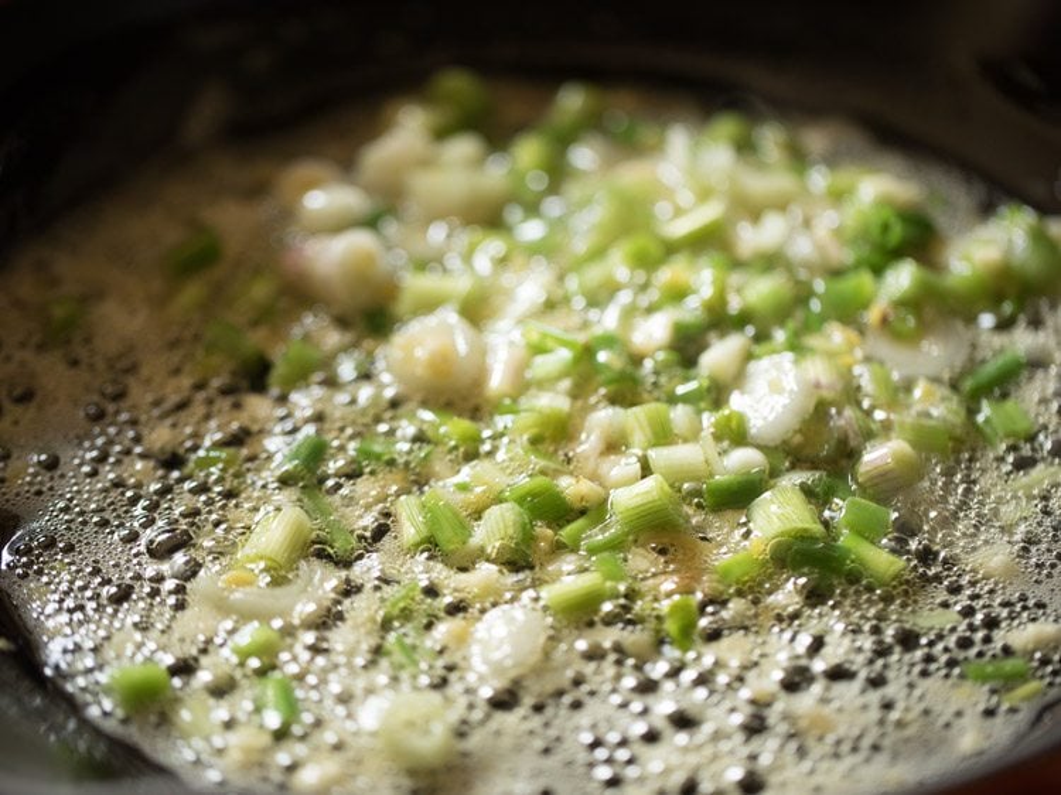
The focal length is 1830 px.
Actual length of the white onion piece at 924,351, please.
Answer: 0.5 inches
How far is the chopped spring onion at 784,515 from where the picture was taken?
Answer: 8.8 inches
distance from the chopped spring onion at 784,515 to the white onion piece at 924,351?
Answer: 1.6 inches
